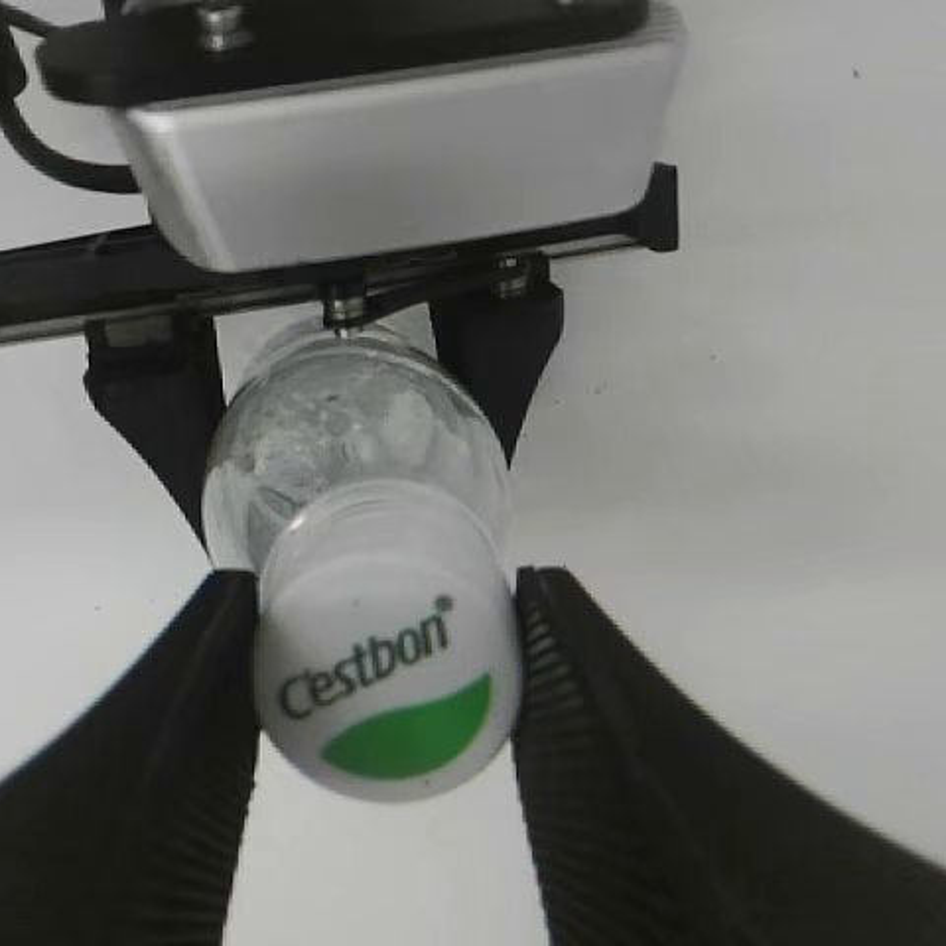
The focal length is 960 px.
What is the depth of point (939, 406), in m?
0.290
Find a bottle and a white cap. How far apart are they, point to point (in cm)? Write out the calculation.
Bottle: pixel (336, 405), depth ~ 16.4 cm
White cap: pixel (387, 649), depth ~ 9.7 cm
Difference in the image plane ~ 2.9 cm
Depth difference = 16.4 - 9.7 = 6.7 cm
Distance = sqrt(difference in the image plane**2 + depth difference**2) = sqrt(2.9**2 + 6.7**2) = 7.3 cm
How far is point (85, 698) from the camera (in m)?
0.290
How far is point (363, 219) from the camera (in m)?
0.116
